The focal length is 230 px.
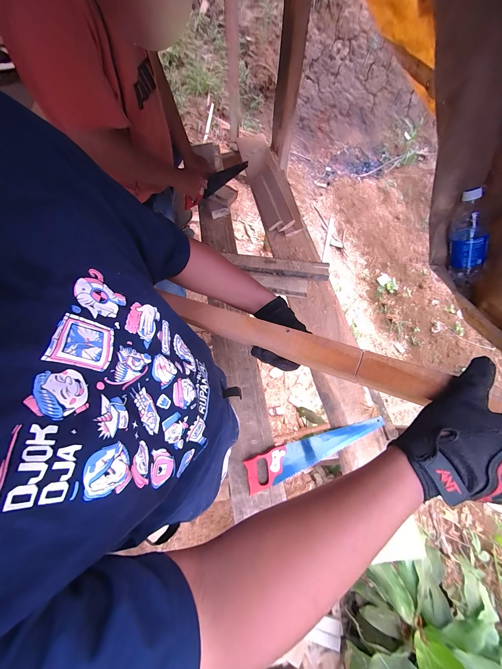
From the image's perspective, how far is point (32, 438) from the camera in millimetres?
159

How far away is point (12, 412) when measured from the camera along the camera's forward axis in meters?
0.152

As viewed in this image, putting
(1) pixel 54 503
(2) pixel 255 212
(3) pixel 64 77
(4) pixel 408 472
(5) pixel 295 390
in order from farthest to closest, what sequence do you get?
(2) pixel 255 212 > (5) pixel 295 390 > (3) pixel 64 77 > (4) pixel 408 472 > (1) pixel 54 503

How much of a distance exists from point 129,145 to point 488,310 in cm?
107.6

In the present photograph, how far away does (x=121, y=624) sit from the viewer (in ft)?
0.517

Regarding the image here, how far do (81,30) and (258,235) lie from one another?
176.1cm

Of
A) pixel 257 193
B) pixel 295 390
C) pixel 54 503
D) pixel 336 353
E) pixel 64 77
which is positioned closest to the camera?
pixel 54 503

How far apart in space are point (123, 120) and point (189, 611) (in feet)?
3.029

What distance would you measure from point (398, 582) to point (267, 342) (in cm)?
105.1

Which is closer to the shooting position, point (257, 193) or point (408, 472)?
point (408, 472)

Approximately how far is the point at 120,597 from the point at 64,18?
97.0 cm

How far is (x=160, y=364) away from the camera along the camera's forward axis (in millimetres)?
275

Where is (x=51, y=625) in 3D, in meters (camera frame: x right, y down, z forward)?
(-0.124, 0.181, 0.144)

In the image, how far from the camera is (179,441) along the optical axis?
307mm

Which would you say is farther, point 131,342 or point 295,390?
point 295,390

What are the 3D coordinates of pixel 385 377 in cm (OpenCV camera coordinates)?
(18.2, 5.9, 31.3)

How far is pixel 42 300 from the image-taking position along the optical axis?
181 mm

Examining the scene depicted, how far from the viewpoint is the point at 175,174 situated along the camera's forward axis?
84.4cm

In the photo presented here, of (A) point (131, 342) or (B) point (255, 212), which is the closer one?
(A) point (131, 342)

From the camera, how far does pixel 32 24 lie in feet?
1.582

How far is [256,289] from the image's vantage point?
0.469 meters

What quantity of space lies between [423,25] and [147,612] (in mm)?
1460

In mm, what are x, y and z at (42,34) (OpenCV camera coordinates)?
(-443, -637, 491)
